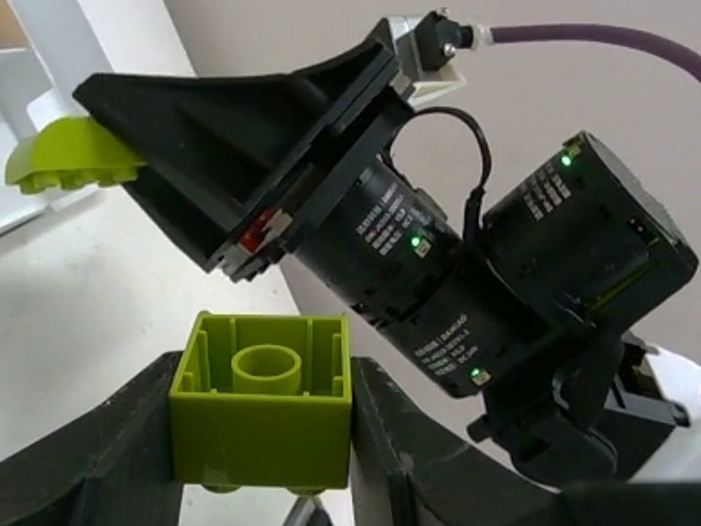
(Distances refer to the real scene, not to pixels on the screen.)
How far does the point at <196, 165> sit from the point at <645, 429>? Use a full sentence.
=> The distance of the point at <645, 429> from the point at <196, 165> is about 224 mm.
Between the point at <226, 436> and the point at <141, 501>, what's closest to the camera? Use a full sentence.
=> Comparing the point at <226, 436> and the point at <141, 501>, the smaller distance from the camera belongs to the point at <141, 501>.
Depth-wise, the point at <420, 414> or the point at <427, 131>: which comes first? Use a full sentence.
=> Comparing the point at <420, 414> and the point at <427, 131>, the smaller distance from the camera belongs to the point at <420, 414>.
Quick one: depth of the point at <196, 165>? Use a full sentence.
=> From the viewpoint of this photo, the point at <196, 165> is 262 mm away.
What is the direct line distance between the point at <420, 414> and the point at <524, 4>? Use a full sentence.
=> Measured point to point, the point at <420, 414> and the point at <524, 4> are 630 mm apart.
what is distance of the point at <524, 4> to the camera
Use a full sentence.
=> The point at <524, 4> has a depth from the camera of 662 mm.
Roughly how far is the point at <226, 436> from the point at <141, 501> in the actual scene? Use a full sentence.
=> The segment joining the point at <226, 436> and the point at <141, 501> has a length of 30 mm.
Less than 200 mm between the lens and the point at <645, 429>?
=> No.
